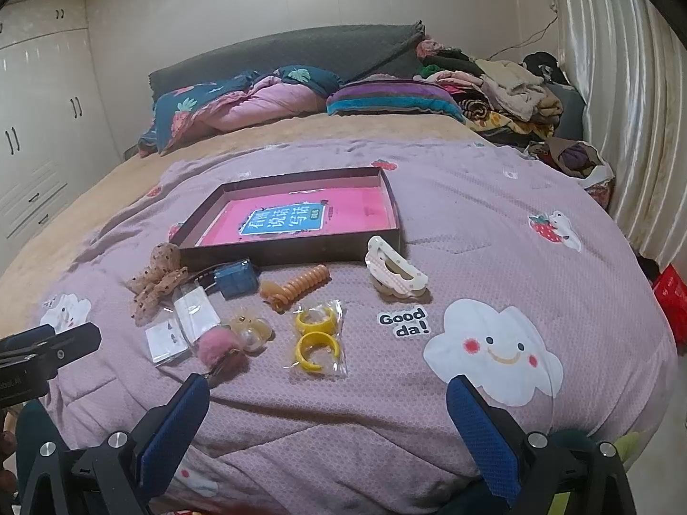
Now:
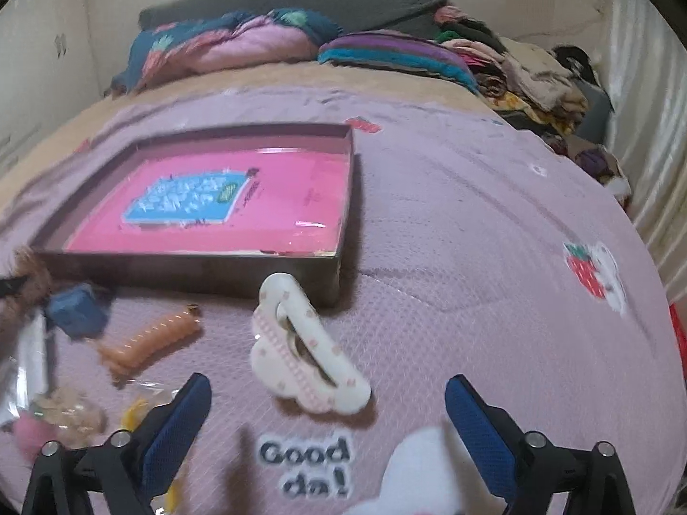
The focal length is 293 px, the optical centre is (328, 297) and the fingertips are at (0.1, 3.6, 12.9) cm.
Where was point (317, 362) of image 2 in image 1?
[401, 269]
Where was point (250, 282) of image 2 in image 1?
[354, 248]
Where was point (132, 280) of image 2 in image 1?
[267, 261]
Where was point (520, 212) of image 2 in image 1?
[497, 204]
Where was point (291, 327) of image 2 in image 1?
[386, 258]
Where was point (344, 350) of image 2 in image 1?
[412, 265]
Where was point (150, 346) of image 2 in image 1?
[303, 285]
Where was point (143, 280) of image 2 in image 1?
[275, 260]
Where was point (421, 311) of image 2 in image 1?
[443, 254]
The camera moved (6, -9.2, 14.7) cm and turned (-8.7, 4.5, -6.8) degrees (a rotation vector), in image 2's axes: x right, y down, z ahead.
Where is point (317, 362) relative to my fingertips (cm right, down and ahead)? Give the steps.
Match in image 1: (401, 269)
Lens distortion: small
Without the rotation = (401, 269) rotated by (8.7, -4.5, 6.8) degrees = (384, 232)
Disparity in y = 232 − 362 = -130 px
Pixels from centre = 232 − 297 = -65 px
Depth = (focal length × move down − pixels from centre × move ahead) ÷ disparity = (293 × (-9.2) − (-65) × 14.7) ÷ (-130) = (-2695.6 − (-955.5)) ÷ (-130) = -1740.1 ÷ (-130) = 13.4 cm
Right of the camera = (x − centre x) × depth ÷ focal length = (317 − 328) × 13.4 ÷ 293 = -0.5 cm
Down from the camera = (y − centre y) × depth ÷ focal length = (362 − 297) × 13.4 ÷ 293 = 3.0 cm
Offset = (right, down, depth) − fingertips = (-0.5, 3.0, 13.4) − (0.1, 3.6, 12.9) = (-0.6, -0.6, 0.5) cm
Would closing now pinch that exact spot? maybe
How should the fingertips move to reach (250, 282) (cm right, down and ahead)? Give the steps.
Match in image 1: (354, 248)
Lens distortion: small
Without the rotation = (354, 248) rotated by (8.7, -4.5, 6.8) degrees = (340, 203)
Disparity in x = 340 − 250 = 90 px
Pixels from centre = 340 − 328 = 12 px
Depth = (focal length × move right − pixels from centre × move ahead) ÷ disparity = (293 × 6 − 12 × 14.7) ÷ 90 = (1758 − 176.4) ÷ 90 = 1581.6 ÷ 90 = 17.6 cm
Right of the camera = (x − centre x) × depth ÷ focal length = (250 − 328) × 17.6 ÷ 293 = -4.7 cm
Down from the camera = (y − centre y) × depth ÷ focal length = (282 − 297) × 17.6 ÷ 293 = -0.9 cm
Offset = (right, down, depth) − fingertips = (-4.7, -0.9, 17.6) − (0.1, 3.6, 12.9) = (-4.8, -4.5, 4.7) cm
Would closing now pinch that exact spot? no
